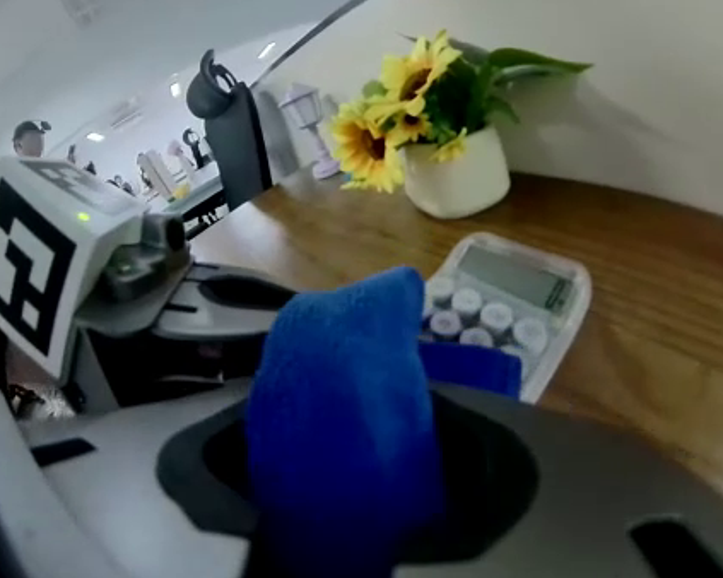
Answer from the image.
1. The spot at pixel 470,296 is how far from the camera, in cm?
14.6 centimeters.
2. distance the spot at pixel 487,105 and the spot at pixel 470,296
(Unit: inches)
7.0 inches.
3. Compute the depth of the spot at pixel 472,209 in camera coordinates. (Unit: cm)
23.6 centimeters.
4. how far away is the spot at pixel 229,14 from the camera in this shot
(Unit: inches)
79.5 inches.
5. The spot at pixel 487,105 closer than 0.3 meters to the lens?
Yes.
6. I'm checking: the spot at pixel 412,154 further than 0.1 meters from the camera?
Yes.
